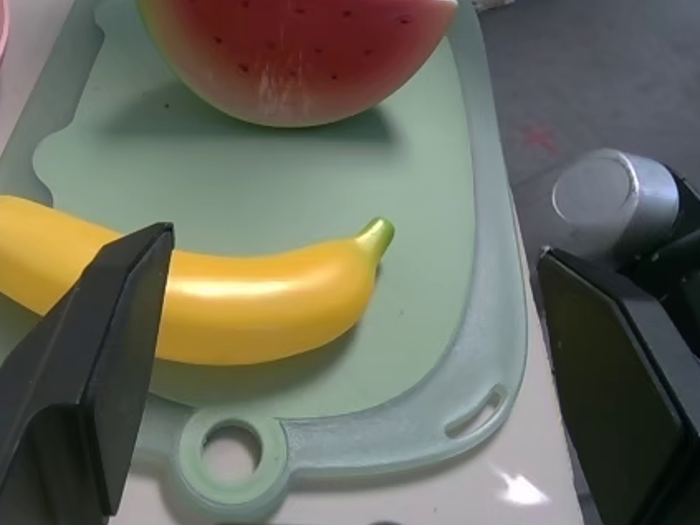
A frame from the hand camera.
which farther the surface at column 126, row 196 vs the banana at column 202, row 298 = the surface at column 126, row 196
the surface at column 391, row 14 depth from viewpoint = 25.9 cm
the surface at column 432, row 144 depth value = 30.7 cm
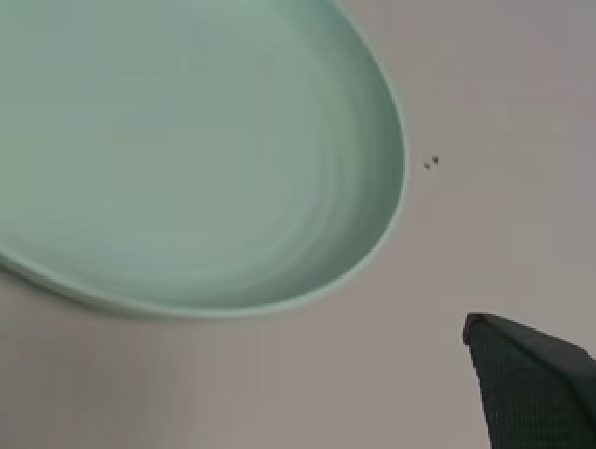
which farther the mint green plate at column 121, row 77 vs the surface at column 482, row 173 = the surface at column 482, row 173
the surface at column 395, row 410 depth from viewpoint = 24.7 cm
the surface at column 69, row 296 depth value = 21.5 cm
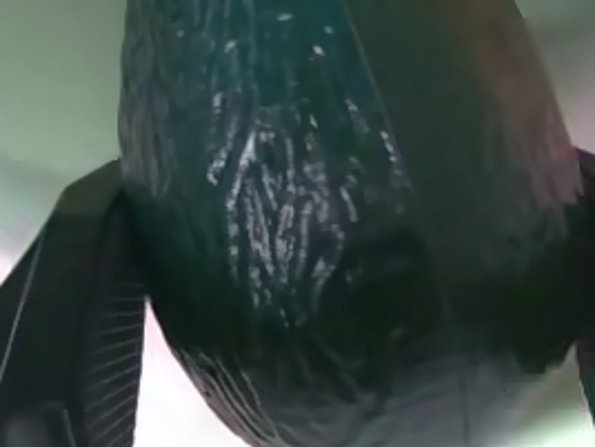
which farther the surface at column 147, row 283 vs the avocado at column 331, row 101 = the surface at column 147, row 283
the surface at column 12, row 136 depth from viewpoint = 17.6 cm
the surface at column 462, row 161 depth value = 8.6 cm
